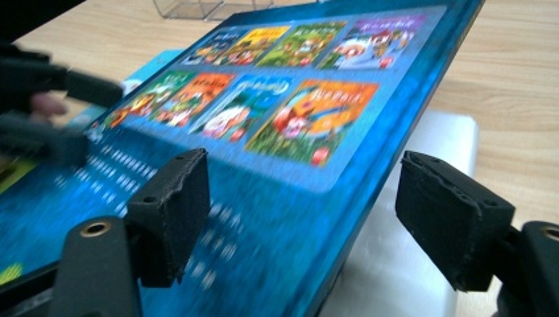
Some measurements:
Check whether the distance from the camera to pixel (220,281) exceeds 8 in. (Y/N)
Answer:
N
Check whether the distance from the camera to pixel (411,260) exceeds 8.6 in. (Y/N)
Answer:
N
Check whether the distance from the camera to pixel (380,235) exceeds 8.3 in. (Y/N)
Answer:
N
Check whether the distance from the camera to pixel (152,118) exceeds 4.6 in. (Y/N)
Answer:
Y
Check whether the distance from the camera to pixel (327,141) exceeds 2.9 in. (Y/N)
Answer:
Y
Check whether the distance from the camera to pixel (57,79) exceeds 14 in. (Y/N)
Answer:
N
